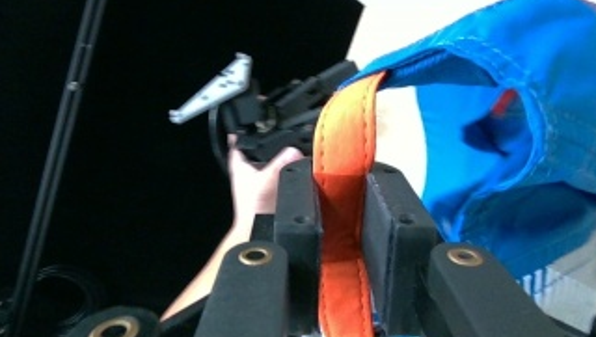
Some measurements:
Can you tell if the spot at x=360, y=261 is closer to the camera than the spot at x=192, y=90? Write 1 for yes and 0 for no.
1

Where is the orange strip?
The orange strip is between the black gripper fingers, next to the blue fabric.

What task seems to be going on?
Handling a blue fabric item by its strap

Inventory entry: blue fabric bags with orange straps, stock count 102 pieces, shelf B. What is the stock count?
102 pieces

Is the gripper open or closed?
The gripper is closed on the strap.

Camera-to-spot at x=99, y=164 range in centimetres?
117.4 centimetres.

